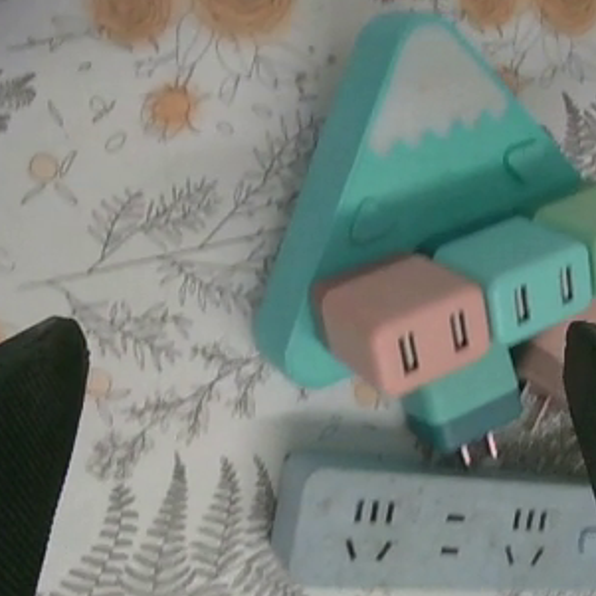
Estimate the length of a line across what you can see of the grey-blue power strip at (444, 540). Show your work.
True size: about 4.5 cm
Edge pixels: (443, 588), (446, 473)
Apparent size = sqrt((446 - 443)^2 + (588 - 473)^2) = 115 px
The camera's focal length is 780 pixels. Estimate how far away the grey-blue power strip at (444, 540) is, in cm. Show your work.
Depth = focal length * true size / apparent size = 780 * 4.5 / 115 = 30.5 cm
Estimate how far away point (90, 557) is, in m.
0.28
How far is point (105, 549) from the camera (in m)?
0.28
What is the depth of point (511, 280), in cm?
23.8
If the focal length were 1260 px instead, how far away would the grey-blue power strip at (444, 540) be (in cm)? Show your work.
Depth = focal length * true size / apparent size = 1260 * 4.5 / 115 = 49.3 cm
